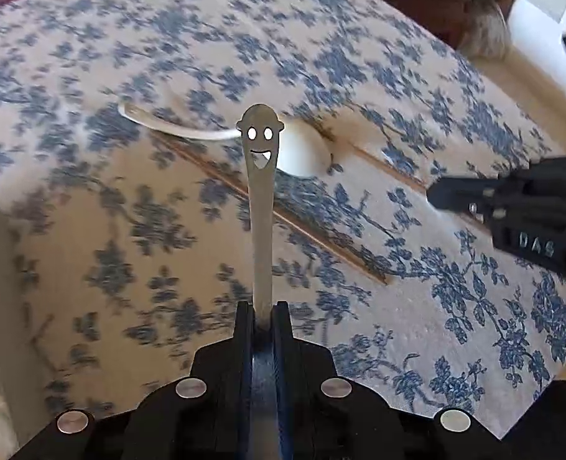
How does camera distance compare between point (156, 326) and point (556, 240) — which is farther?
point (156, 326)

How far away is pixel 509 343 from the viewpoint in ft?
0.714

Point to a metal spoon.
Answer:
(262, 200)

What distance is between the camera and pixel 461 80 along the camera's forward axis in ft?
1.277

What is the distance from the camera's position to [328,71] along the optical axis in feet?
1.179

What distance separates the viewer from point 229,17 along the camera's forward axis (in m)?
0.414

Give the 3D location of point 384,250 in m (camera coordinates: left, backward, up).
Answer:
(-0.068, -0.249, -0.014)

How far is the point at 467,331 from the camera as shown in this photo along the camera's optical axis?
22.1 centimetres

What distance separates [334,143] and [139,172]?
0.154 metres

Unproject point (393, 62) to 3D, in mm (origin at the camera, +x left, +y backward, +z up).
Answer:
(-126, -389, 187)

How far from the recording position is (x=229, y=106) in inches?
12.34

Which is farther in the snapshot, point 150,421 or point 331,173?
point 331,173

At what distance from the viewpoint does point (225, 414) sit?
2.92 inches

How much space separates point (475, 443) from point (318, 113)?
297mm

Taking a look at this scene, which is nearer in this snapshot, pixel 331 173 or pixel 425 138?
pixel 331 173

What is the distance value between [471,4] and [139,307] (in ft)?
5.638

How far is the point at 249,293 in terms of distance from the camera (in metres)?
0.223

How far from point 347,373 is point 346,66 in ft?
0.993
